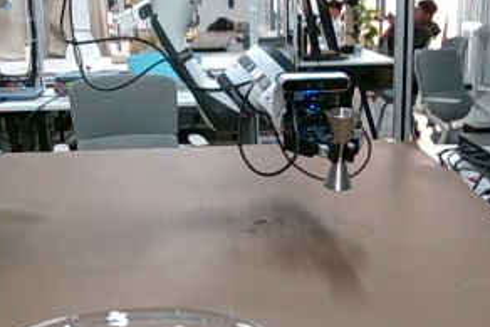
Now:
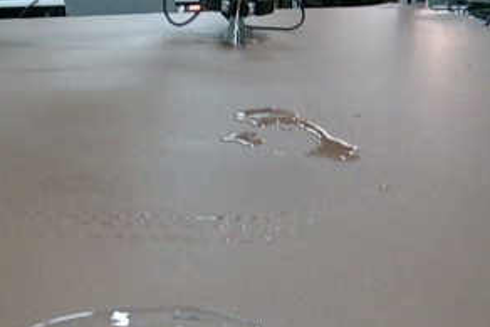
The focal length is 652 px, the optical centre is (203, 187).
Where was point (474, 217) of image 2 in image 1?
out of view
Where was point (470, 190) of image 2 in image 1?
out of view
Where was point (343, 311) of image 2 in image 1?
out of view
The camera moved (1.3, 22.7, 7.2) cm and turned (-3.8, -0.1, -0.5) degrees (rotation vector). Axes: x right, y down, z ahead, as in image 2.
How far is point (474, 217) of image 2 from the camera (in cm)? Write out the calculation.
In image 1: out of view, so can't triangulate
Depth by eye: about 35.4 cm
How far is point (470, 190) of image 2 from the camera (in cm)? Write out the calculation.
In image 1: out of view, so can't triangulate
Depth by eye: about 39.4 cm
